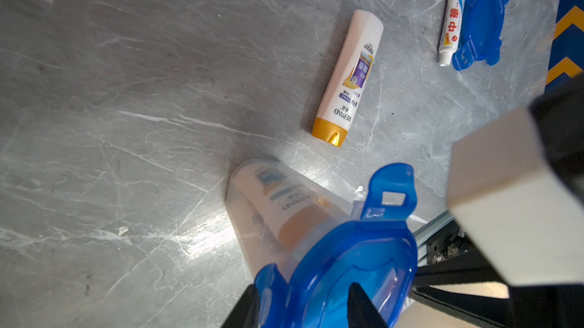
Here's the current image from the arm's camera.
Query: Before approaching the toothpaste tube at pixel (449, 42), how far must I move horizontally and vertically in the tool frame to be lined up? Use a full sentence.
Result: To center the toothpaste tube at pixel (449, 42) on the tool axis, the gripper moves 18 cm to the right and 10 cm up.
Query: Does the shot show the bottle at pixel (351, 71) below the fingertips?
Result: No.
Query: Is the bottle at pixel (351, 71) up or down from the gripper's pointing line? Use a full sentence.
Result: In the gripper's own frame, pointing straight at the bottle at pixel (351, 71) requires the gripper to move up.
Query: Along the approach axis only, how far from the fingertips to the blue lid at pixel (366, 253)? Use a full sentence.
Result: For the fingertips to be even with the blue lid at pixel (366, 253), the arm must advance 1 cm.
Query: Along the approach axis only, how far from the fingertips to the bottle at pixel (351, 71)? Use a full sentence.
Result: For the fingertips to be even with the bottle at pixel (351, 71), the arm must advance 16 cm.
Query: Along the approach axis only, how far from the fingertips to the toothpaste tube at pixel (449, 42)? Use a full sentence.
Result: For the fingertips to be even with the toothpaste tube at pixel (449, 42), the arm must advance 25 cm.
